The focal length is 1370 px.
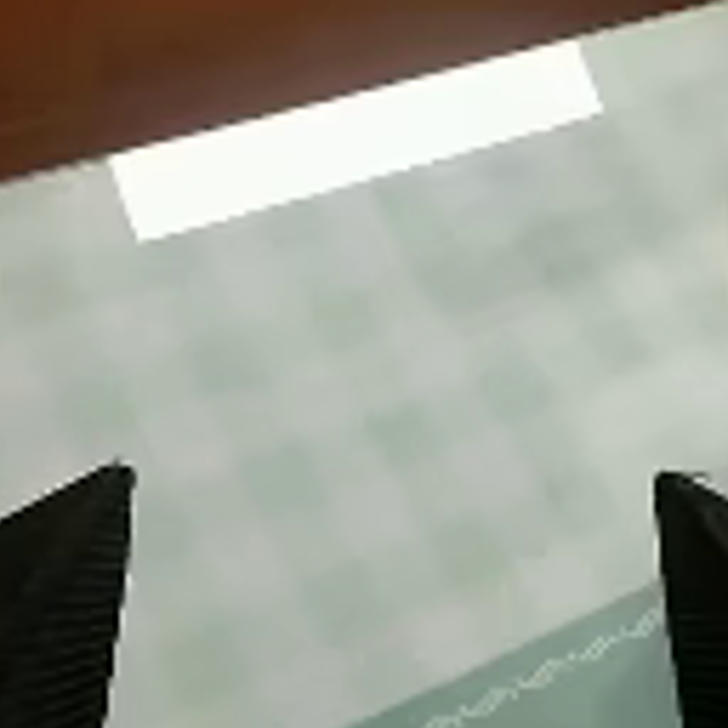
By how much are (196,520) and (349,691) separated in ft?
0.389

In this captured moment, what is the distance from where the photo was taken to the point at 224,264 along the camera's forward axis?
2.634 ft

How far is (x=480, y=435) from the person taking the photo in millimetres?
780

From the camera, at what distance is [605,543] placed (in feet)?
2.506

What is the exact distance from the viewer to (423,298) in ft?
2.684

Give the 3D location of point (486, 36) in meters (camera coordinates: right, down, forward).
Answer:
(0.086, -0.231, 0.955)

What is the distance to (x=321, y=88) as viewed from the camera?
888 millimetres

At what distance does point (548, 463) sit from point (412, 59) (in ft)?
1.012

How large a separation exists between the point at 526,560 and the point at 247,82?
0.355m

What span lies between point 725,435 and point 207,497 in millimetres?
311

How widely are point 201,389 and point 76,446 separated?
0.075 meters

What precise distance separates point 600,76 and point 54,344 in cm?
42.6

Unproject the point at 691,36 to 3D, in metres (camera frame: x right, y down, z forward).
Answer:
(0.238, -0.238, 0.978)

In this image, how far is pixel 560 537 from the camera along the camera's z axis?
0.759 meters

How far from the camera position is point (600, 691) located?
2.364 feet

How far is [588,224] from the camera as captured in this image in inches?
34.29

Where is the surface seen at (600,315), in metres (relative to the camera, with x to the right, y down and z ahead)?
(0.145, -0.030, 0.838)

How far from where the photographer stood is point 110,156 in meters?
0.831
